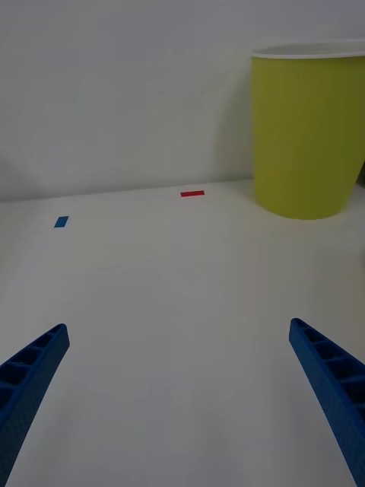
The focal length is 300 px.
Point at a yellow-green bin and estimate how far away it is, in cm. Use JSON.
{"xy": [309, 117], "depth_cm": 37.7}
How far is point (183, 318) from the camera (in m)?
0.33
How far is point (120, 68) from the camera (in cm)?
49.8
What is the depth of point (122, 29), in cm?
46.7
